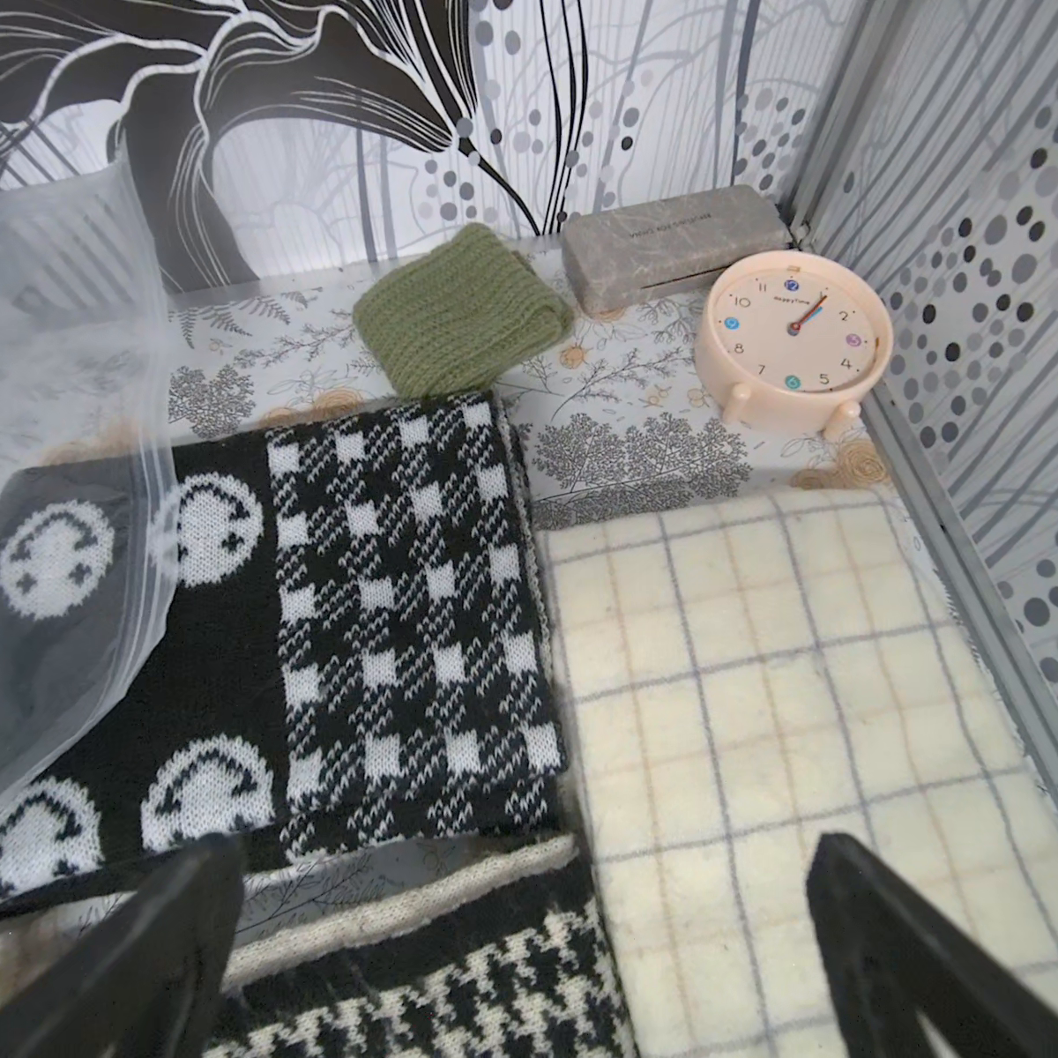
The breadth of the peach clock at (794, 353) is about 12.5 cm.
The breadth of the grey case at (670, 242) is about 7.0 cm.
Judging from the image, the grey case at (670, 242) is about 16.8 cm long.
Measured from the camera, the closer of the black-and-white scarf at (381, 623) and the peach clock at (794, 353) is the black-and-white scarf.
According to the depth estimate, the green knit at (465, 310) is 39.9 cm from the camera.
